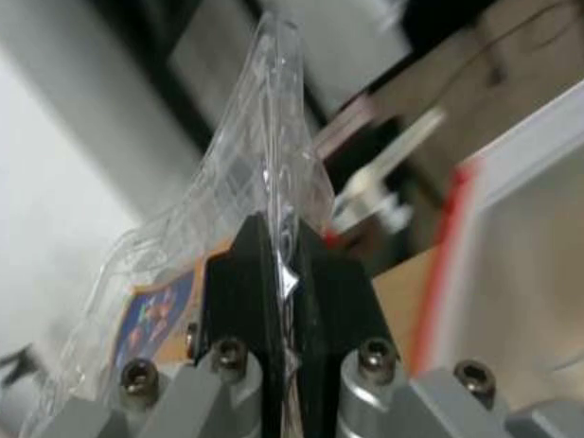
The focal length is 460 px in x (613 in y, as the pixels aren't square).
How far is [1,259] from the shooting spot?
0.813 metres

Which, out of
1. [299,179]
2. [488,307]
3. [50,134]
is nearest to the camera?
[299,179]

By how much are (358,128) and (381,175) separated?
0.603ft

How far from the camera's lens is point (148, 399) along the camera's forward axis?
0.274 ft

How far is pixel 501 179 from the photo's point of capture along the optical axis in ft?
0.992

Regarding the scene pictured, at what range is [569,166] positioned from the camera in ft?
0.997

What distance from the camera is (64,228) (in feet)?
2.496

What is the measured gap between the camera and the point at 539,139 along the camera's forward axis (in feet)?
0.970

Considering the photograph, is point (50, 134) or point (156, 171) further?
point (156, 171)

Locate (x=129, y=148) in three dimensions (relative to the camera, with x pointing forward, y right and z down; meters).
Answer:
(0.792, -0.291, -0.093)

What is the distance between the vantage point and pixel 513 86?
6.627ft

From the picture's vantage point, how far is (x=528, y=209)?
30.9cm

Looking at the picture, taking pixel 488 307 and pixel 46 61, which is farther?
pixel 46 61

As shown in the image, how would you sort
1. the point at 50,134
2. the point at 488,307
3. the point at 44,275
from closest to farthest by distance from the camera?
the point at 488,307 < the point at 50,134 < the point at 44,275

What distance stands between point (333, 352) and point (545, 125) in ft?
0.829

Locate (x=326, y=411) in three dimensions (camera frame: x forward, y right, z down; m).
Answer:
(0.097, 0.007, 0.031)

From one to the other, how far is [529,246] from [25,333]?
0.949m

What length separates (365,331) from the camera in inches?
3.90

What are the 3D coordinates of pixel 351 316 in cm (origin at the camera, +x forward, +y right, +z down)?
(10.2, 1.3, 1.6)

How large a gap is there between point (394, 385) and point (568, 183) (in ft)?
0.880

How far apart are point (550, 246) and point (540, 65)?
6.240 ft

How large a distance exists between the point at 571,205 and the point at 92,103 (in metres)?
0.697

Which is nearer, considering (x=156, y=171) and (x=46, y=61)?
(x=46, y=61)
